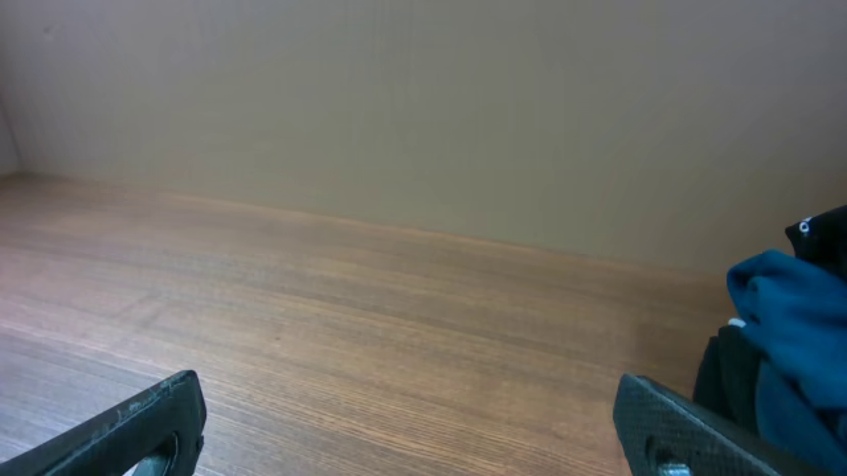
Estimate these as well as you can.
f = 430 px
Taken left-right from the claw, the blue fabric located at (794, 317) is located 10.0 inches to the right.
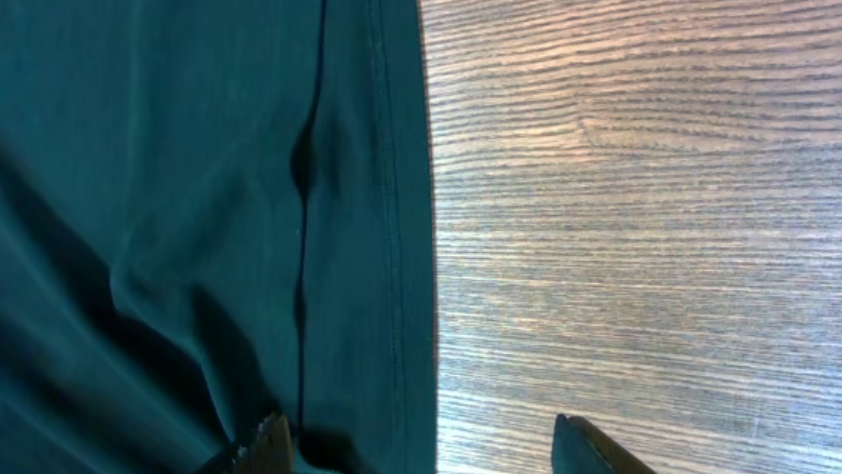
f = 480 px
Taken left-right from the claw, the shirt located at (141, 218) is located 5.7 inches to the left.
